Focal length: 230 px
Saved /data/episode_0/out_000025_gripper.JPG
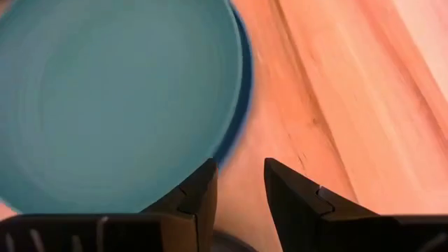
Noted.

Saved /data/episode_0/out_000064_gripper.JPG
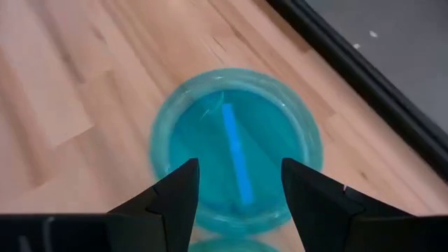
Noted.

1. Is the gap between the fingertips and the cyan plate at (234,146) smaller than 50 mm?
Nope.
